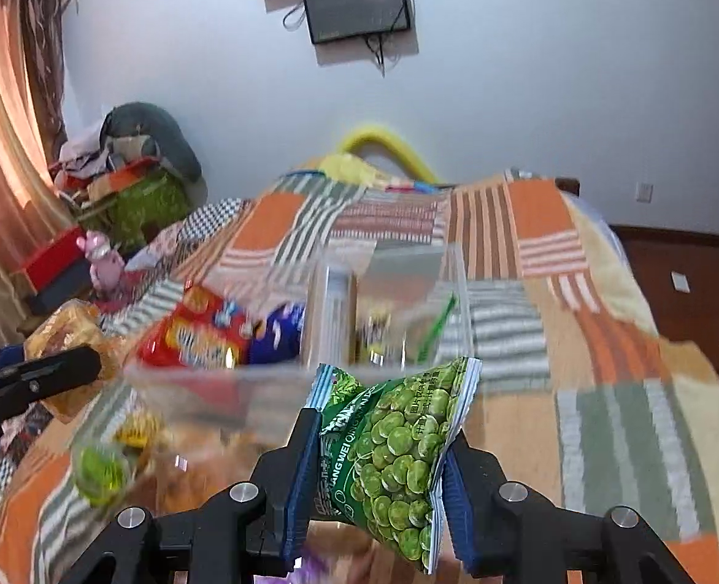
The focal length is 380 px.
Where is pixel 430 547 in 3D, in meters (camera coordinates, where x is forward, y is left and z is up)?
(0.079, -0.018, -0.064)

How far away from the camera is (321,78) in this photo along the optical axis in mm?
1407

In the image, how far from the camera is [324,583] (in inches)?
6.05

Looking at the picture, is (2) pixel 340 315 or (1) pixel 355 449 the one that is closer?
(1) pixel 355 449

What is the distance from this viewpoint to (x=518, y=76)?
1.24 m

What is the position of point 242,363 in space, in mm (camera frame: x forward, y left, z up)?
(301, 97, -58)

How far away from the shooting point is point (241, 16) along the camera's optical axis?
127.3 centimetres

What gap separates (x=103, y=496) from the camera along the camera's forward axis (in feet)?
0.72

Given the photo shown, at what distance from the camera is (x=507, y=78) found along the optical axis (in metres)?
1.26

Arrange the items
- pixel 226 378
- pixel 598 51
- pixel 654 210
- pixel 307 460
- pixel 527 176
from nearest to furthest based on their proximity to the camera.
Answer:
1. pixel 307 460
2. pixel 226 378
3. pixel 527 176
4. pixel 598 51
5. pixel 654 210

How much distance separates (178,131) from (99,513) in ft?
5.82

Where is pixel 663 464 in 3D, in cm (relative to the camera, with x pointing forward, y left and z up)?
(15.5, -18.3, -9.8)

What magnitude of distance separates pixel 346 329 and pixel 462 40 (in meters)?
1.45

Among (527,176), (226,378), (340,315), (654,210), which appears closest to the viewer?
(226,378)

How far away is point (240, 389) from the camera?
0.23 meters

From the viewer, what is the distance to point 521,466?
0.20 meters

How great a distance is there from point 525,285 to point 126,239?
64.12 inches

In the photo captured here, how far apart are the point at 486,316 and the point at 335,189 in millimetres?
588

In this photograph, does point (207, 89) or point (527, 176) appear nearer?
point (527, 176)

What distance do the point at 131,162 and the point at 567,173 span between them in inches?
77.10

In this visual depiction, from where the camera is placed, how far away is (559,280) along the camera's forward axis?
46.2 centimetres

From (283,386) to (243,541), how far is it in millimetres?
159

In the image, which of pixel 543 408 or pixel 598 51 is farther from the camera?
pixel 598 51
